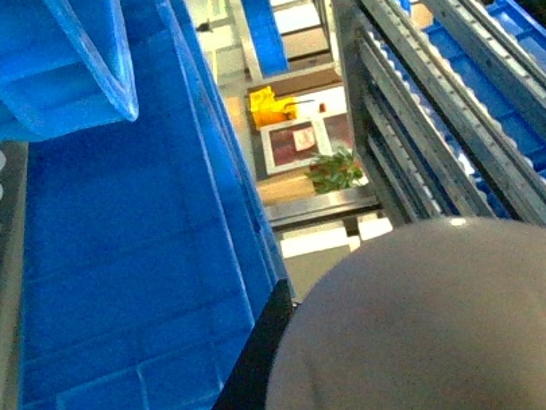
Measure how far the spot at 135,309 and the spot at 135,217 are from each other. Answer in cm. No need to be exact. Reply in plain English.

Between the spot at 135,309 and the spot at 135,217, the distance is 8 cm.

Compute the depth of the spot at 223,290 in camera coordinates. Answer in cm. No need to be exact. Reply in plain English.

The estimated depth of the spot at 223,290 from the camera is 37 cm.

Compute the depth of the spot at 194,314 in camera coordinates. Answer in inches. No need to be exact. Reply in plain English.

From the viewpoint of this photo, the spot at 194,314 is 14 in away.

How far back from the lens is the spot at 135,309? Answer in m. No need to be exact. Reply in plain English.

In this image, the depth of the spot at 135,309 is roughly 0.38 m.

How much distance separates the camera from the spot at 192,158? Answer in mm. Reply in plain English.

Along the camera's viewing axis, the spot at 192,158 is 451 mm out.

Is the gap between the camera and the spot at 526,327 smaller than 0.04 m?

No

